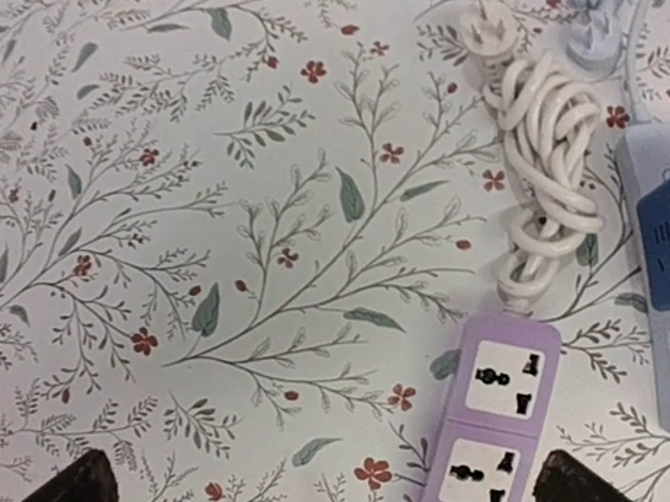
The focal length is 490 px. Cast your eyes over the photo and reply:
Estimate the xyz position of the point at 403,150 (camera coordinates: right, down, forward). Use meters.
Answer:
(0.041, -0.060, 0.288)

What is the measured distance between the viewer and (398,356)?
0.267 metres

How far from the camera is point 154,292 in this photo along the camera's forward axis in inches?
11.93

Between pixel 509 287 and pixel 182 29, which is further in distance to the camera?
pixel 182 29

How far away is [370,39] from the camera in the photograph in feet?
1.006

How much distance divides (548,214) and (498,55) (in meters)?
0.093

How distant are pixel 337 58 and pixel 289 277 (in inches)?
5.76

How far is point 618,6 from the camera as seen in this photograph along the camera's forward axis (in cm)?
27.0

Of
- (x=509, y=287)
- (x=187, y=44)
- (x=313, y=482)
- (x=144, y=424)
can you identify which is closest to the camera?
(x=509, y=287)

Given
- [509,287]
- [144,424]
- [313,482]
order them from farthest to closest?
1. [144,424]
2. [313,482]
3. [509,287]

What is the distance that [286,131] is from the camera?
0.306 m

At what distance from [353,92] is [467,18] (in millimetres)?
87

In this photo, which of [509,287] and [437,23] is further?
[437,23]

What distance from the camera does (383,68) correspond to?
11.84 inches

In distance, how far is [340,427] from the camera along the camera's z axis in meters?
0.265

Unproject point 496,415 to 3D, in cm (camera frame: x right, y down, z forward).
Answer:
(7.8, 8.0, 22.2)

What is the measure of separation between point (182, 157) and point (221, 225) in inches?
2.32

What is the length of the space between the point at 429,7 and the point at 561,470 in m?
0.301

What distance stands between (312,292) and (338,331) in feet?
0.089

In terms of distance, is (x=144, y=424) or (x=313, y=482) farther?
(x=144, y=424)

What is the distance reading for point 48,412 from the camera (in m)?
0.304

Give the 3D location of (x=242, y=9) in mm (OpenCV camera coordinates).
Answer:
(-68, -179, 333)

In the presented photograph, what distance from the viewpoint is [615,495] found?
7.3 centimetres
